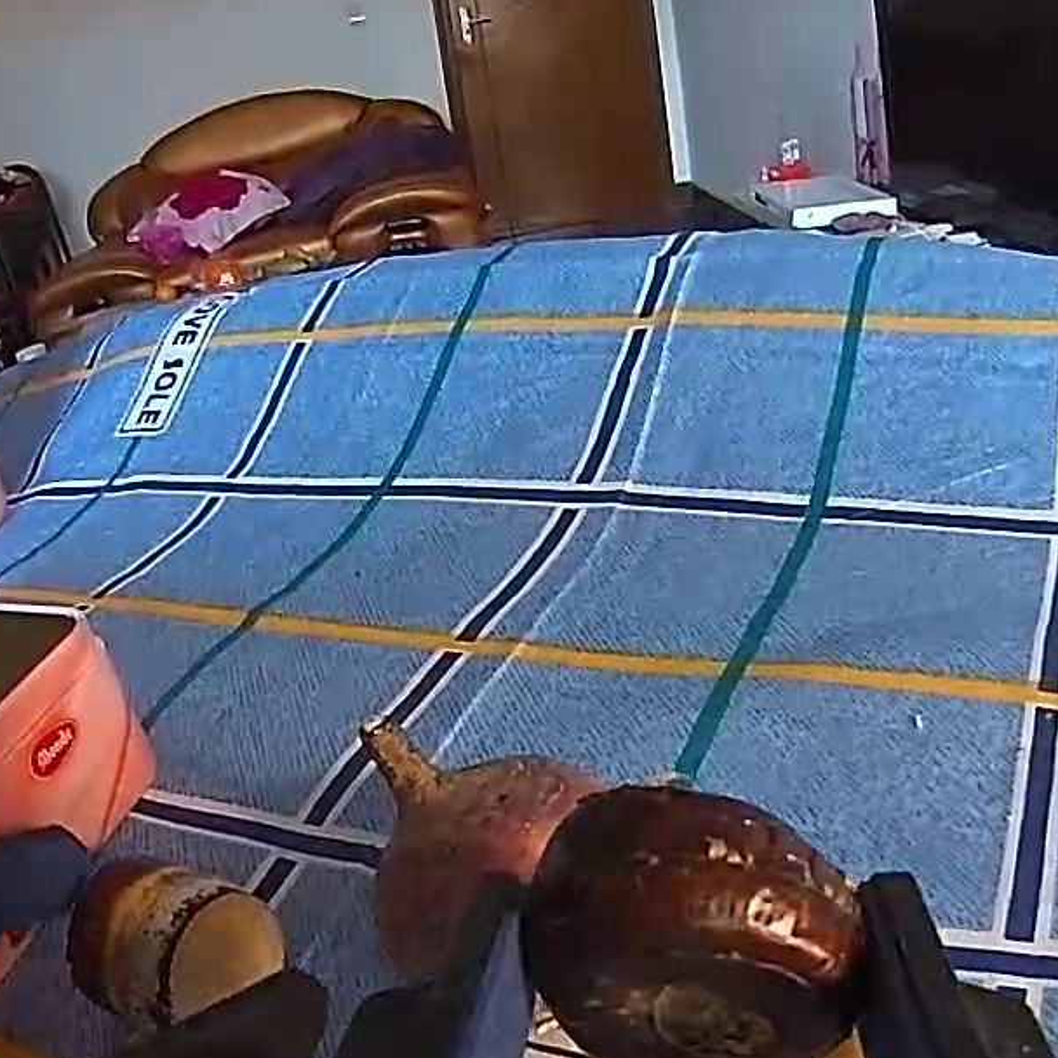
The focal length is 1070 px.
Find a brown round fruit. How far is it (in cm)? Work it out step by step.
Location: (695, 947)
Opposite edges: (526, 904), (854, 972)
Span in the image = √((854 - 526)² + (972 - 904)²) = 335 px
True span ≈ 3.5 cm
Distance from the camera = focal length · true span / span in the image = 1070 · 3.5 / 335 = 11.2 cm
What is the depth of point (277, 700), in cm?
27.5
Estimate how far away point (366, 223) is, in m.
3.043
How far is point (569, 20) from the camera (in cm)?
383.9
